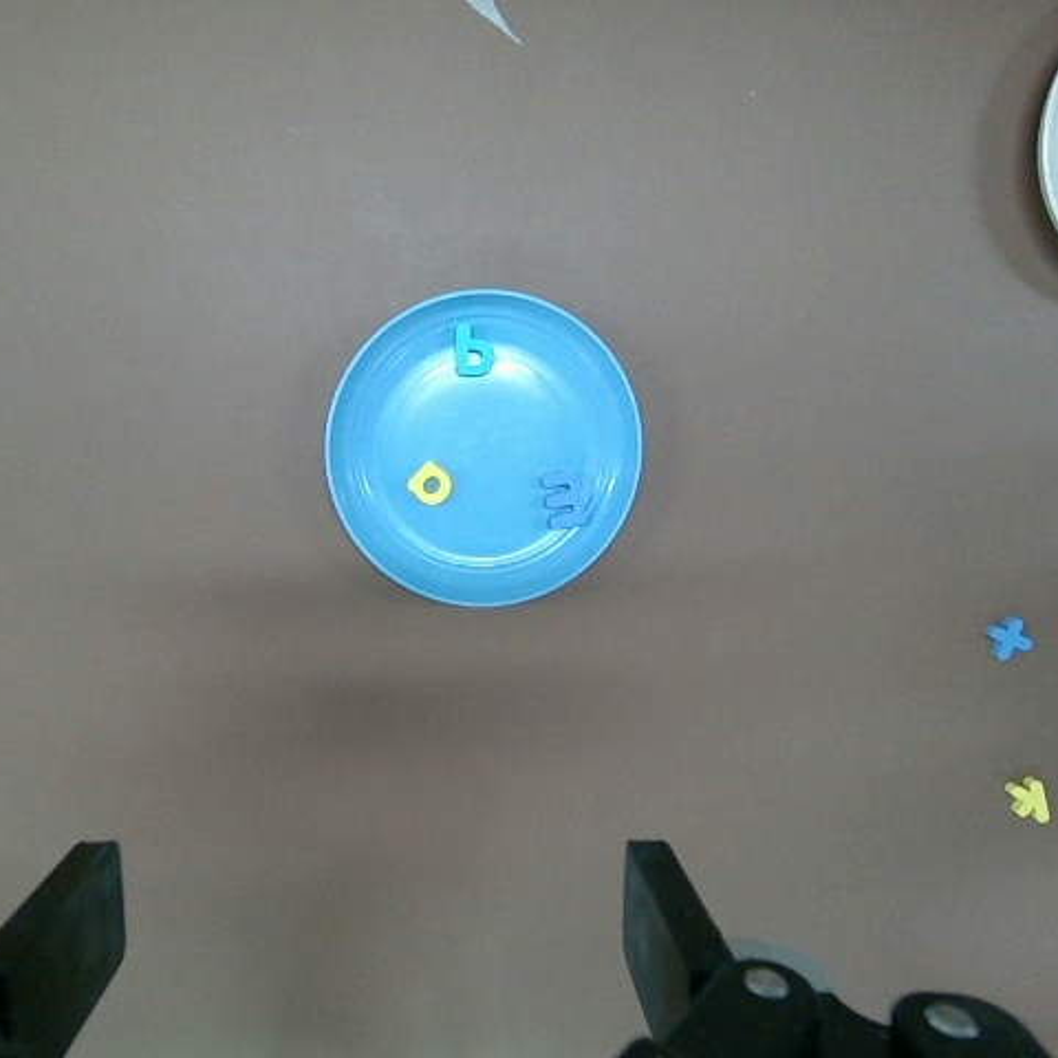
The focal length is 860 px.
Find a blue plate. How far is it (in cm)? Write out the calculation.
Pixel: (483, 435)
Opposite edges: (327, 447), (640, 447)
Size in the image = 640 - 327 = 313 px
Physical size ~ 19.4 cm
Depth = focal length * physical size / size in the image = 860 * 19.4 / 313 = 53.3 cm
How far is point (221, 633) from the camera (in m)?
0.575
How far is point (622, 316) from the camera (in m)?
0.540
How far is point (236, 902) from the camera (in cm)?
60.9
